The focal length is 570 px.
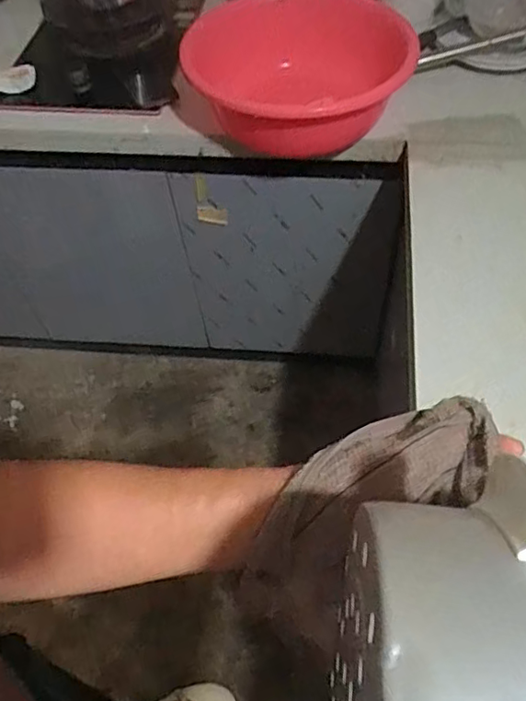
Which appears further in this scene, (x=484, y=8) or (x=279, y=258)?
(x=279, y=258)

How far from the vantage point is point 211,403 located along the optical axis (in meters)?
1.540

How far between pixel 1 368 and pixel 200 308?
0.624 metres

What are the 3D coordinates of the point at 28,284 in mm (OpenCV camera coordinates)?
(-577, -159, 1431)

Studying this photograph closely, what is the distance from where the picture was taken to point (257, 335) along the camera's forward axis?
1448mm

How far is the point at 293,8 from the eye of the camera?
983mm

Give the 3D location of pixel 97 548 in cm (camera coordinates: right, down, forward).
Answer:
(-10.0, 12.0, 34.2)

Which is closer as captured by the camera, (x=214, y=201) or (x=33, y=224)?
(x=214, y=201)

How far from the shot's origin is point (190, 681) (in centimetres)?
116.7

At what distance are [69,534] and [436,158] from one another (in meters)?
0.813

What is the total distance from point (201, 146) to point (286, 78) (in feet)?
0.631

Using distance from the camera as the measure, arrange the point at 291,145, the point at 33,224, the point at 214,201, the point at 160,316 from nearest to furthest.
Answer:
the point at 291,145 < the point at 214,201 < the point at 33,224 < the point at 160,316

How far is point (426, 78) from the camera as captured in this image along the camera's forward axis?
102.4cm

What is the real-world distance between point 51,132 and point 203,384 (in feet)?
2.522

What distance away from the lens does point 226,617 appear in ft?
4.073

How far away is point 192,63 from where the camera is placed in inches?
36.20

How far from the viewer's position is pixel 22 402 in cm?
159.5

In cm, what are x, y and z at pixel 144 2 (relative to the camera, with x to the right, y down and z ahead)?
(-21.5, -63.4, 108.6)

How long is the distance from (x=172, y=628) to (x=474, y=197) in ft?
3.530

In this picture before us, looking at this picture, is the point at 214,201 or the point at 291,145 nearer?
the point at 291,145

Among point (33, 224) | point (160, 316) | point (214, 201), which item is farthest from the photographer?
point (160, 316)

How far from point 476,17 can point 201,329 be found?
35.03 inches

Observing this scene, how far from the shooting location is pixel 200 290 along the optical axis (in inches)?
54.05
